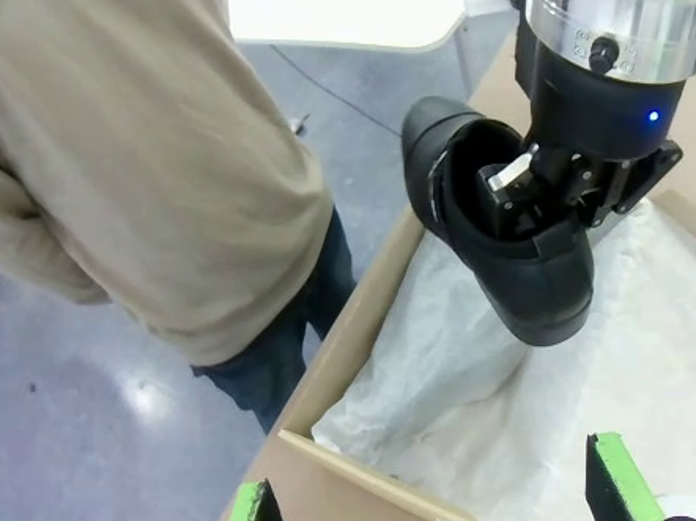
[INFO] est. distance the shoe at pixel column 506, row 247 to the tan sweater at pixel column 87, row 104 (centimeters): 37.4
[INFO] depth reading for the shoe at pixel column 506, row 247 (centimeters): 31.0
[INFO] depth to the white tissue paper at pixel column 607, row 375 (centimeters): 40.9
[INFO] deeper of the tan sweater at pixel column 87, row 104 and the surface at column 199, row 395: surface at column 199, row 395
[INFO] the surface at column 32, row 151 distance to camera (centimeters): 45.0
